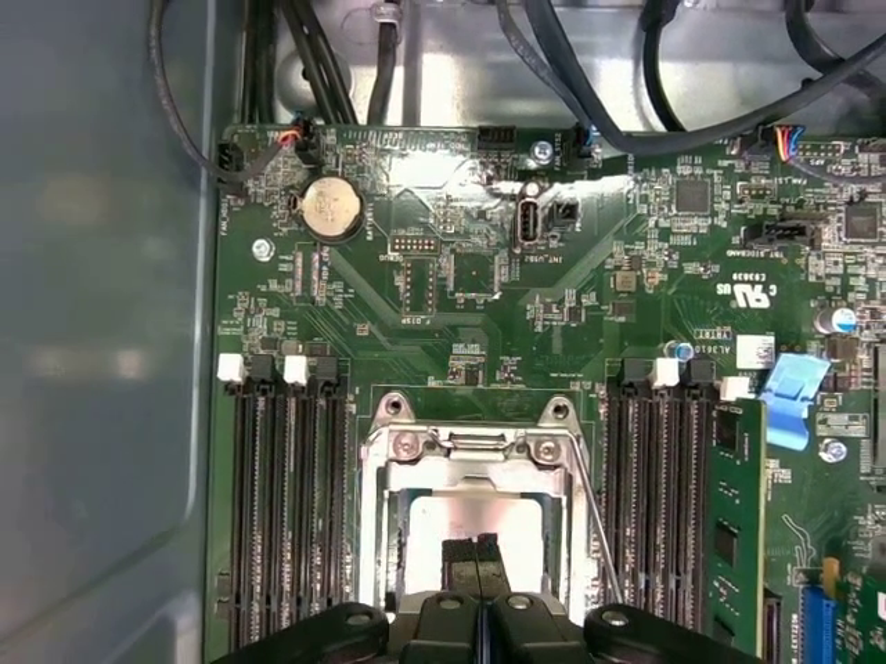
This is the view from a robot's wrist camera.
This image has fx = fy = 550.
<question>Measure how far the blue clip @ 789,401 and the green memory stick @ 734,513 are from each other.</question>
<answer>Around 0.05 m.</answer>
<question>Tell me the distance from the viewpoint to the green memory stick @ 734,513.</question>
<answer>About 0.16 m from the camera.</answer>
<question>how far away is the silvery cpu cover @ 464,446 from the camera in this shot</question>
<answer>0.18 m or so.</answer>
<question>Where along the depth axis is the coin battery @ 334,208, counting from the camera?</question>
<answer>Around 0.18 m.</answer>
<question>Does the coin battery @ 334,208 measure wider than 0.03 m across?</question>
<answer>no</answer>
